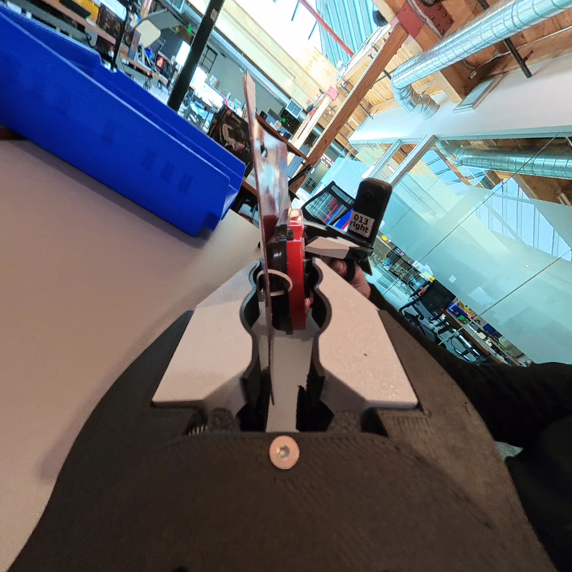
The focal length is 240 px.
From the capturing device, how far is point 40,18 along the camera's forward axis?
1463 mm

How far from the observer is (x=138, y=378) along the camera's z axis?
6.8 centimetres

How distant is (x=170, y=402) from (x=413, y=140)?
17.094 ft

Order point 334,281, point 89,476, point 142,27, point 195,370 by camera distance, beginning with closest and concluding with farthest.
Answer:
point 89,476, point 195,370, point 334,281, point 142,27

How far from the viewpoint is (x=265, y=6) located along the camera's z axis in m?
4.513

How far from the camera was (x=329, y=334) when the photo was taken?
8.2 cm

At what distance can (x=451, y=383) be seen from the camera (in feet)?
0.220

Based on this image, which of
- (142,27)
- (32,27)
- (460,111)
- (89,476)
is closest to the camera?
(89,476)

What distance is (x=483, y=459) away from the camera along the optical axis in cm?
5.2

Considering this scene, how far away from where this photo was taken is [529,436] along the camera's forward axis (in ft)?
1.122

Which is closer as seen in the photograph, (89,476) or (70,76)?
(89,476)

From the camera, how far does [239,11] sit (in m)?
4.784

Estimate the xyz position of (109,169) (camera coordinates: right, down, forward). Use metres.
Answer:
(-0.218, -0.145, 0.297)

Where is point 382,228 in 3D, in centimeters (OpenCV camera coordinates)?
(175.8, -105.5, 439.2)

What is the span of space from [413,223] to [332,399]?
348.3cm

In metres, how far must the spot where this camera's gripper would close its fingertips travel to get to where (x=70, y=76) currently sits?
0.311

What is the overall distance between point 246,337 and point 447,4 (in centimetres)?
472.3

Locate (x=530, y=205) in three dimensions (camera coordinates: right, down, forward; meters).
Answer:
(2.634, -0.870, 2.589)

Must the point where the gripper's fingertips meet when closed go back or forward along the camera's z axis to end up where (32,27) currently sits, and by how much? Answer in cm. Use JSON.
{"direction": "forward", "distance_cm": 12.2}

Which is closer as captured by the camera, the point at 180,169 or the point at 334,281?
the point at 334,281

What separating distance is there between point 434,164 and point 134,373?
16.327ft

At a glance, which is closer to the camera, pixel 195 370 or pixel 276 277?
pixel 195 370

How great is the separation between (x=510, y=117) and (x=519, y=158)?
2.380 feet

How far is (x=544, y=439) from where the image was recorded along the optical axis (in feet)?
1.015

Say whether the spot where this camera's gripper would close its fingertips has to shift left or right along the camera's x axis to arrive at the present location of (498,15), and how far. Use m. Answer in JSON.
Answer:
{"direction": "right", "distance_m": 1.638}

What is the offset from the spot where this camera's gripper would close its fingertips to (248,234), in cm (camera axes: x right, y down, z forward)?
(-8.0, -9.3, 35.3)

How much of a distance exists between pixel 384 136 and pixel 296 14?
285.3cm
